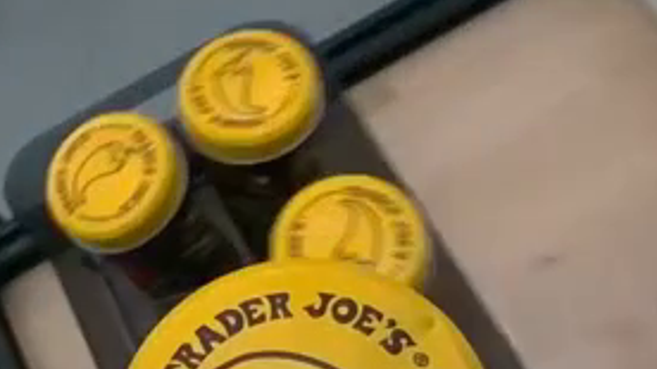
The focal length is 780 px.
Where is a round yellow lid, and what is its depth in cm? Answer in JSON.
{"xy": [115, 177], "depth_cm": 26.2}
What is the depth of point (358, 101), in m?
0.381
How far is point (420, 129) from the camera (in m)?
0.369
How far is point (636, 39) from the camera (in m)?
0.360
